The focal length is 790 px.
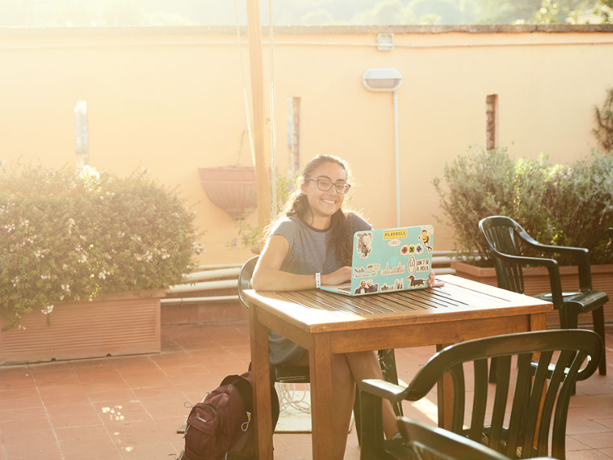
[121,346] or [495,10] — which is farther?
[495,10]

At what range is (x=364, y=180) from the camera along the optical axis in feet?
24.5

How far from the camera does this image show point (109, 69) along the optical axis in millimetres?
6886

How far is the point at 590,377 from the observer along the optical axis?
16.1 ft

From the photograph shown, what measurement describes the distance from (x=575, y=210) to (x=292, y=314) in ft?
14.2

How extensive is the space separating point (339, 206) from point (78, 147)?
4.06 m

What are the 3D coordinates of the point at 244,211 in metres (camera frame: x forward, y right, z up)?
(6.98, -0.55, 0.16)

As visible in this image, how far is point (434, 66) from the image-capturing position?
24.9ft

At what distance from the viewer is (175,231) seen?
5.51m

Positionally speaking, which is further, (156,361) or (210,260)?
(210,260)

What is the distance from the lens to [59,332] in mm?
5359

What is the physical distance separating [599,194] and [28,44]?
4.89 metres

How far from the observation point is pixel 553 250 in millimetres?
4922

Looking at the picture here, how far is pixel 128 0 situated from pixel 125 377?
3576 centimetres

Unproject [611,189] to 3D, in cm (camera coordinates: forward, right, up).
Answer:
(634, 240, 32)

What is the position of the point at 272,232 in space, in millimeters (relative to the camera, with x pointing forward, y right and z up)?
(3335, -144, -11)

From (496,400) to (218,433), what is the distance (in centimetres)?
143

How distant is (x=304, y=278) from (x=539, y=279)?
3555mm

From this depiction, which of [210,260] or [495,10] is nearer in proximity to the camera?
[210,260]

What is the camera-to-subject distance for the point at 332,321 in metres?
2.53

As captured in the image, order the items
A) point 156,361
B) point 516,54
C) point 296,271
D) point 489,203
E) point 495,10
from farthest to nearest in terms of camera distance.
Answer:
point 495,10 → point 516,54 → point 489,203 → point 156,361 → point 296,271

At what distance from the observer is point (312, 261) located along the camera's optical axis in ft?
11.3

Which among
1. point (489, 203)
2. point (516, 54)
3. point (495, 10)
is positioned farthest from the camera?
point (495, 10)
